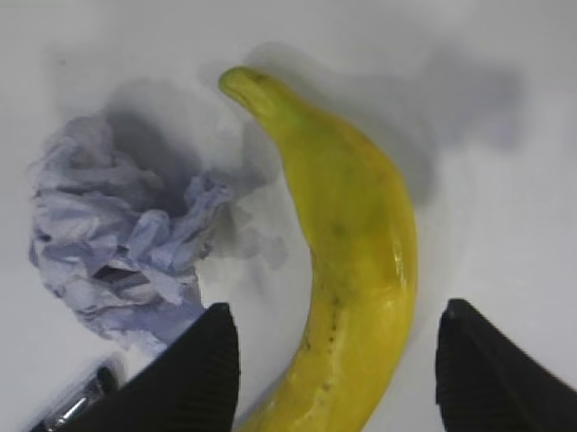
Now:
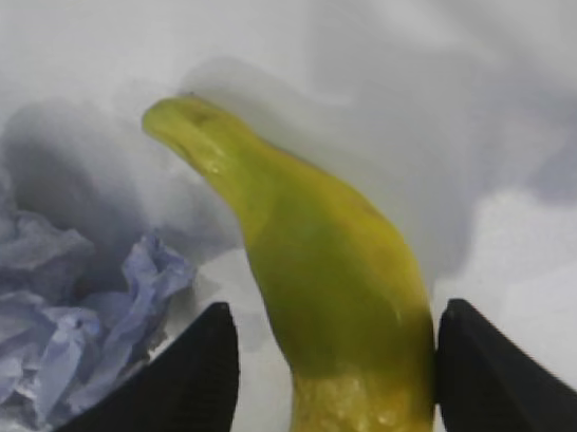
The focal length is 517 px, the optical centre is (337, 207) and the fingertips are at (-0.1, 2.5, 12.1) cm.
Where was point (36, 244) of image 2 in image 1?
[127, 170]
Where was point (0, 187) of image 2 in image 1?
[104, 133]
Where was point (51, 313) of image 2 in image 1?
[135, 214]
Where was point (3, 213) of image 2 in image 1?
[106, 151]
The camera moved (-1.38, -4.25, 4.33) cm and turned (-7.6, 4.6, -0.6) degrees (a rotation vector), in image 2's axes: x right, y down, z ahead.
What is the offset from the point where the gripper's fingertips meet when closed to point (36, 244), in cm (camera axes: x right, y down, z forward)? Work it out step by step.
Same point in image 1: (127, 170)
Lens distortion: small
With the camera's turn undone = (127, 170) rotated by (7.6, -4.6, 0.6) degrees = (73, 95)
Shift in y = 95 − 244 = -149 px
Pixels from centre = 95 − 207 = -112 px
Depth = (focal length × move down − pixels from centre × move ahead) ÷ shift = (517 × (-4.25) − (-112) × 4.33) ÷ (-149) = (-2197.25 − (-484.96)) ÷ (-149) = -1712.29 ÷ (-149) = 11.5 cm
Right of the camera = (x − centre x) × depth ÷ focal length = (36 − 337) × 11.5 ÷ 517 = -6.7 cm
Down from the camera = (y − centre y) × depth ÷ focal length = (244 − 207) × 11.5 ÷ 517 = 0.8 cm
Offset = (right, down, depth) − fingertips = (-6.7, 0.8, 11.5) − (-0.1, 2.5, 12.1) = (-6.6, -1.7, -0.6) cm
Between the fingers? no
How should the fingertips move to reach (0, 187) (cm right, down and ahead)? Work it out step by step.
Same point in image 1: (104, 133)
Lens distortion: small
With the camera's turn undone = (104, 133) rotated by (7.6, -4.6, 0.6) degrees = (45, 54)
Shift in y = 54 − 187 = -133 px
Pixels from centre = 54 − 207 = -153 px
Depth = (focal length × move down − pixels from centre × move ahead) ÷ shift = (517 × (-4.25) − (-153) × 4.33) ÷ (-133) = (-2197.25 − (-662.49)) ÷ (-133) = -1534.76 ÷ (-133) = 11.5 cm
Right of the camera = (x − centre x) × depth ÷ focal length = (0 − 337) × 11.5 ÷ 517 = -7.5 cm
Down from the camera = (y − centre y) × depth ÷ focal length = (187 − 207) × 11.5 ÷ 517 = -0.4 cm
Offset = (right, down, depth) − fingertips = (-7.5, -0.4, 11.5) − (-0.1, 2.5, 12.1) = (-7.4, -2.9, -0.6) cm
Between the fingers? no
